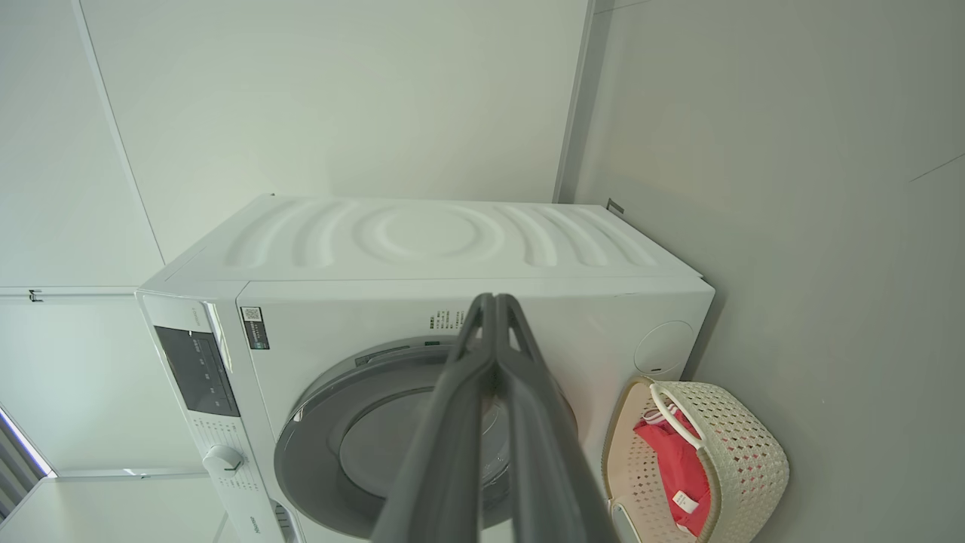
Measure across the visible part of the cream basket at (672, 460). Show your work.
Physical size ≈ 27.5 cm
Edges: (603, 460), (786, 460)
Apparent size = 786 - 603 = 183 px
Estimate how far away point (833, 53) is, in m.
0.414
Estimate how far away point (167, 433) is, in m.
1.210
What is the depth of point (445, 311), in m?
0.510
